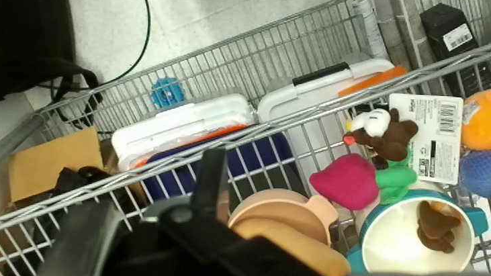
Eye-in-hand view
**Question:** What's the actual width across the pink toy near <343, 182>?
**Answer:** 6.3 cm

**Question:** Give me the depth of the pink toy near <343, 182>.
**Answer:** 54.6 cm

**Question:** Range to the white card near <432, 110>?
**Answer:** 52.9 cm

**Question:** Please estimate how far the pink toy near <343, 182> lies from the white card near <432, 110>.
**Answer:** 12.5 cm

